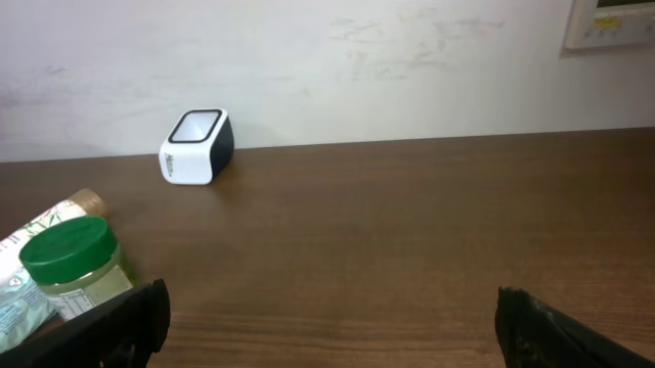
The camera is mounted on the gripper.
(1) Left/right offset of the green jar at (74, 260) with respect to the end effector (mm)? A rough figure will do. Tell me briefly.
Solution: Roughly 204 mm left for the green jar at (74, 260).
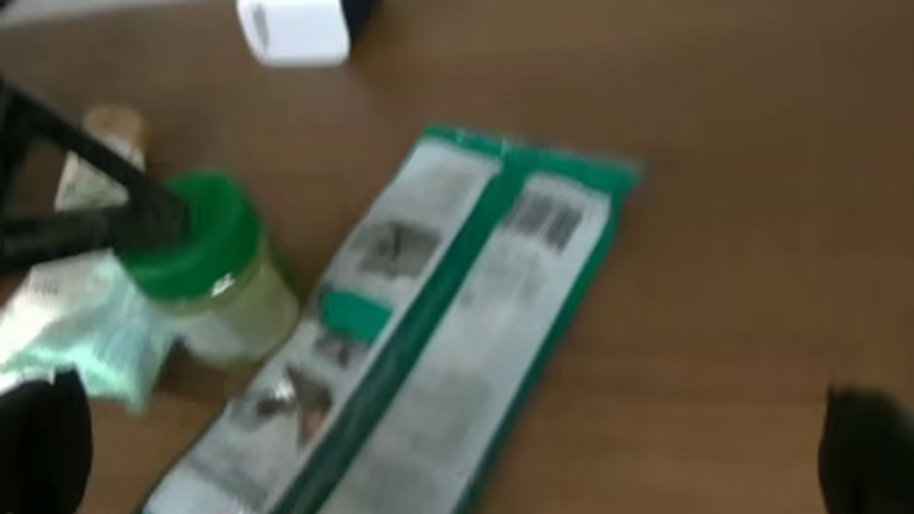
(2) Left/right offset of the green packet at (330, 476) with respect to the end effector (mm)? A rough figure will do. Tell me briefly.
Solution: Roughly 47 mm left for the green packet at (330, 476).
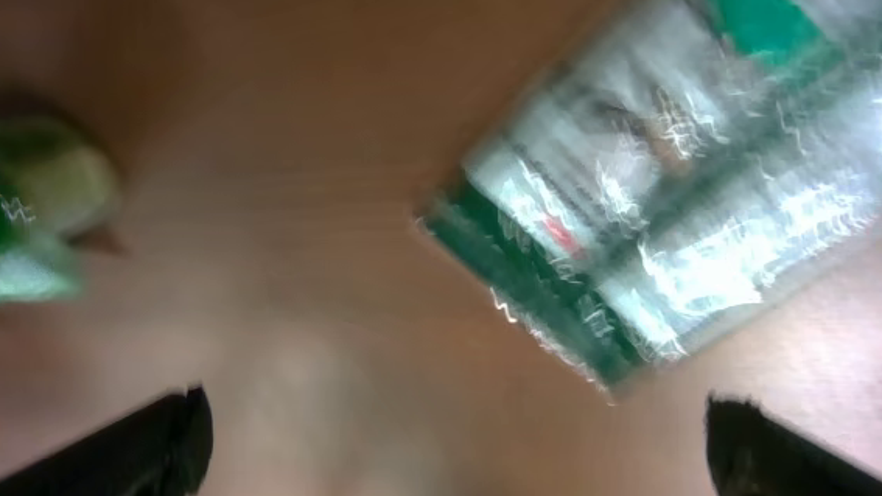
(3) Left/right offset of the green packet at (724, 142) with respect to the end effector (mm)? A rough figure will do. Tell me briefly.
Solution: Roughly 115 mm right for the green packet at (724, 142).
